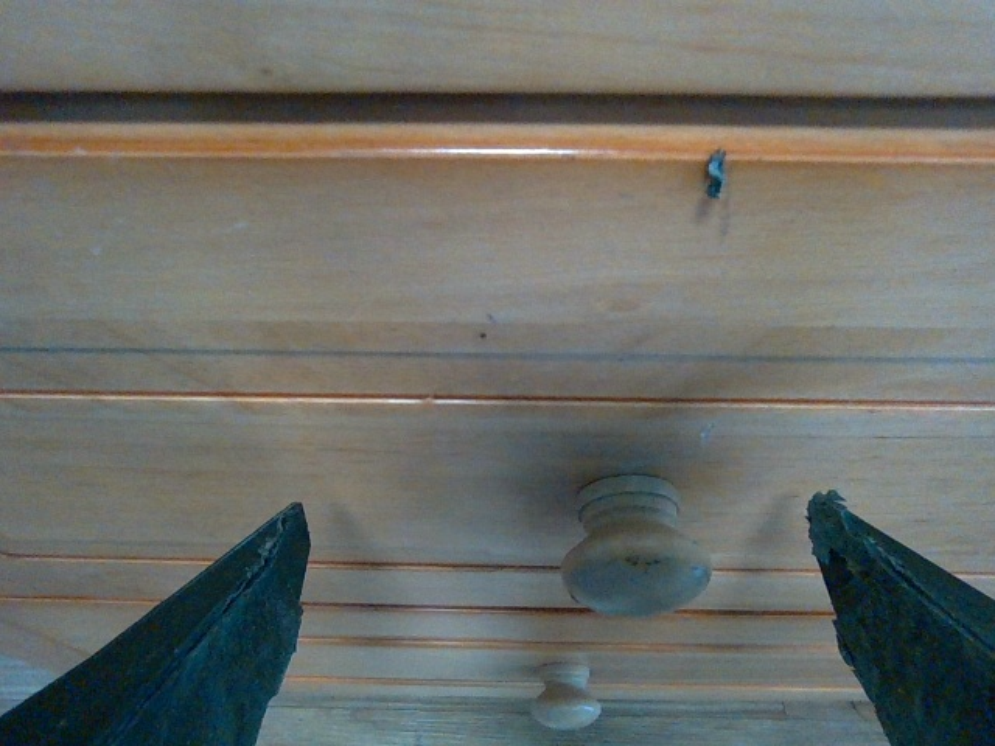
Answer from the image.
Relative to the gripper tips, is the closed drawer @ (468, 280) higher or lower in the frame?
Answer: higher
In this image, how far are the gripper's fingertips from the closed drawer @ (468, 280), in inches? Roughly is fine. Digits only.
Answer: 2
